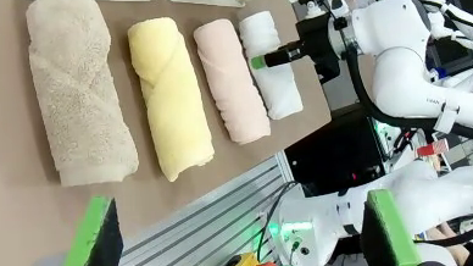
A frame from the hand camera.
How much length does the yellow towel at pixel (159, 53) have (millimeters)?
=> I'd put the yellow towel at pixel (159, 53) at 205 mm.
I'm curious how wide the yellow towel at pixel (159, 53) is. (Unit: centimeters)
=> Looks like 7.3 cm.
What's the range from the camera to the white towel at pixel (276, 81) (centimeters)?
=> 87.0 cm, roughly.
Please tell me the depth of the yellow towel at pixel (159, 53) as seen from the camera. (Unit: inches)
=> 23.0 in from the camera.
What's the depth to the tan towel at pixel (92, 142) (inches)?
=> 16.6 in from the camera.
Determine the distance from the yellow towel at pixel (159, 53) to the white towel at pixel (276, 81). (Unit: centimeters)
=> ~34.0 cm
